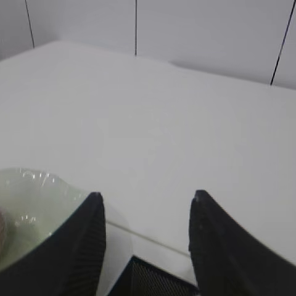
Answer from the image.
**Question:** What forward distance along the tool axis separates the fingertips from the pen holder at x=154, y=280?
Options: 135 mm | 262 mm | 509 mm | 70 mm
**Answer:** 70 mm

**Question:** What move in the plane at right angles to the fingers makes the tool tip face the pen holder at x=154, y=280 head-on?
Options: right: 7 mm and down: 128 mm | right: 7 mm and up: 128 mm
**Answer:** right: 7 mm and down: 128 mm

